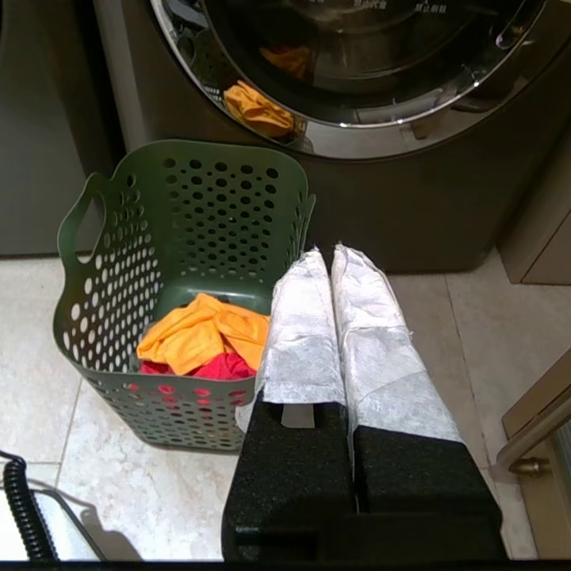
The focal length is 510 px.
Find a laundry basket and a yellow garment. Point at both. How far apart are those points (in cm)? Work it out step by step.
Laundry basket: at (205, 203), depth: about 85.9 cm
Yellow garment: at (254, 109), depth: about 72.5 cm
Offset in the image plane: about 14.3 cm
Depth offset = 85.9 - 72.5 = 13.4 cm
Straight-line distance = sqrt(offset in the image plane^2 + depth offset^2) = sqrt(14.3^2 + 13.4^2) = 19.6 cm
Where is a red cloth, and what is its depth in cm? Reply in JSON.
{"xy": [226, 367], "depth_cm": 66.8}
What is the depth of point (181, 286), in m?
0.989
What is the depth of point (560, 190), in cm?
87.8
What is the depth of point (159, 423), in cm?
69.5
